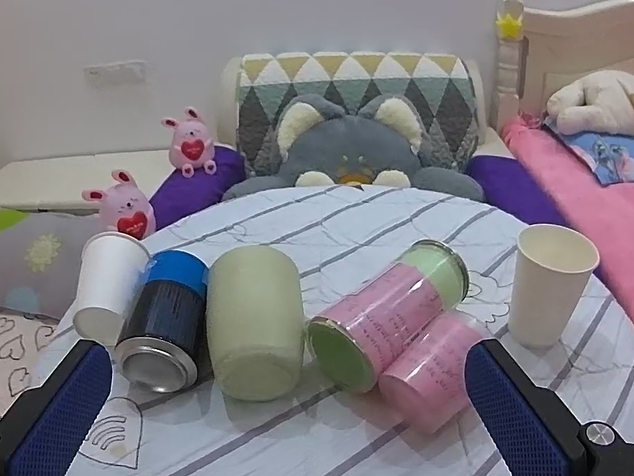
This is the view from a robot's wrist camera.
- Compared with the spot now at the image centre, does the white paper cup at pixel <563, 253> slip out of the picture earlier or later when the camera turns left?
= earlier
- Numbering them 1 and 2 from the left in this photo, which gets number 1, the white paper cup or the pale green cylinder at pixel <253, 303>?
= the pale green cylinder
